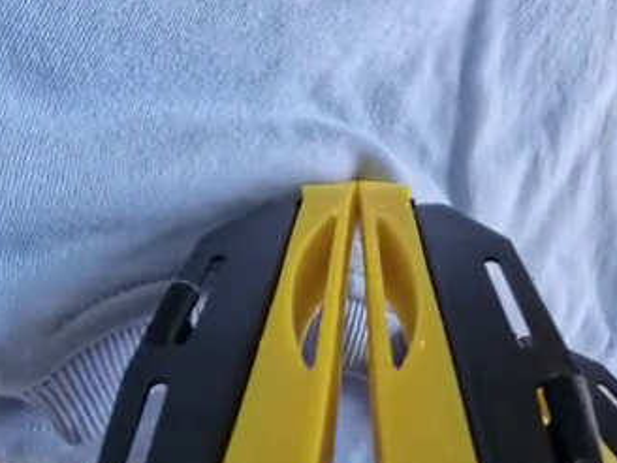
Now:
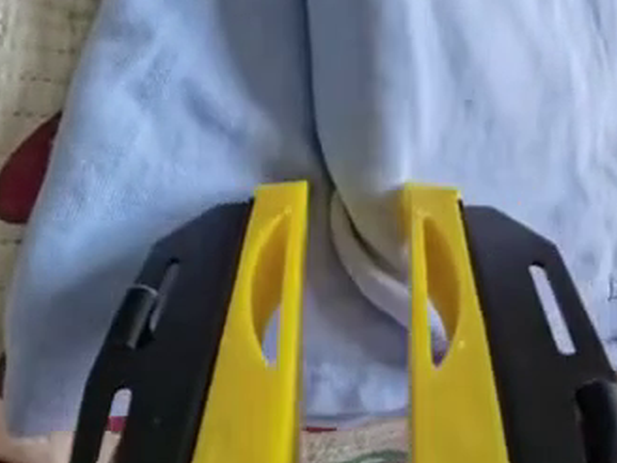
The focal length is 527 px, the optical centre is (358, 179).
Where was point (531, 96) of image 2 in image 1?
[166, 3]
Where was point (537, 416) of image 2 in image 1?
on the gripper
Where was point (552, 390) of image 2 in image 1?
on the gripper
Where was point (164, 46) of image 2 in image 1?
out of view
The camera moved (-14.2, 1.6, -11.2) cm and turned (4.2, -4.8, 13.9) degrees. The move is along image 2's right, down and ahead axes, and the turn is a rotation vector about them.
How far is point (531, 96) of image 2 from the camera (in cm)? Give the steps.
Match in image 1: (166, 3)
Lens distortion: too large to triangulate
Depth ≈ 26.1 cm
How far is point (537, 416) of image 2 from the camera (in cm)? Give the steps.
Match in image 1: it moves with the camera, so can't triangulate
Depth ≈ 7.0 cm
